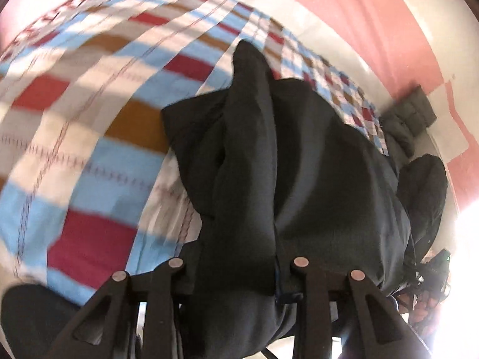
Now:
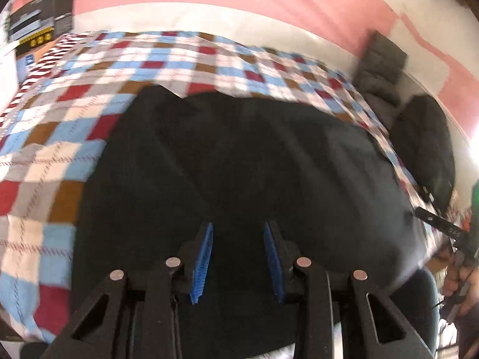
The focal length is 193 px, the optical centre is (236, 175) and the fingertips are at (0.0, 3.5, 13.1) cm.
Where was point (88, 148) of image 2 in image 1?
[166, 78]
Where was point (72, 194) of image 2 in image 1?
[143, 116]
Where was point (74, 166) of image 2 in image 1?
[147, 89]
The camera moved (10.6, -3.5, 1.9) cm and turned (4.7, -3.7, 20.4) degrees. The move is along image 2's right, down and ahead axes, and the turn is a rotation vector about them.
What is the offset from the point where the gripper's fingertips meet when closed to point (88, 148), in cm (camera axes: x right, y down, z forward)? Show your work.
Same point in image 1: (166, 78)
Lens distortion: too large to triangulate
Depth by eye: about 23.1 cm
Right of the camera: about -22.7 cm
Down from the camera: about -4.2 cm
Offset = (right, down, depth) - fingertips = (-22.7, -4.2, 23.1) - (0.0, 3.5, 13.1) = (-22.7, -7.7, 10.0) cm
Between the fingers? no
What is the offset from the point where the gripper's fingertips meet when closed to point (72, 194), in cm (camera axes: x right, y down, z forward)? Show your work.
Same point in image 1: (143, 116)
Lens distortion: too large to triangulate
Depth by eye: about 18.0 cm
Right of the camera: about -21.1 cm
Down from the camera: about 2.5 cm
Offset = (right, down, depth) - fingertips = (-21.1, 2.5, 18.0) - (0.0, 3.5, 13.1) = (-21.1, -1.0, 4.9) cm
Between the fingers? no
